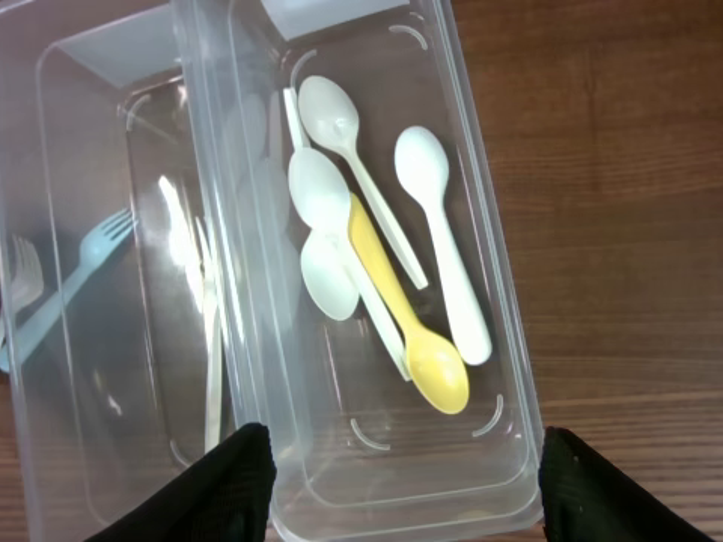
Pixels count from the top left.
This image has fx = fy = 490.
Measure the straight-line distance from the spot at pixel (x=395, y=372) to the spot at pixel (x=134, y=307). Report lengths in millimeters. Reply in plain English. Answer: approx 200 millimetres
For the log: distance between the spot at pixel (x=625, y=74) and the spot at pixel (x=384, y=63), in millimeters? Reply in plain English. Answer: 159 millimetres
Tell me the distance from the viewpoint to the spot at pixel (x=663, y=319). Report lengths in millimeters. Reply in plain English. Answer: About 279 millimetres from the camera.
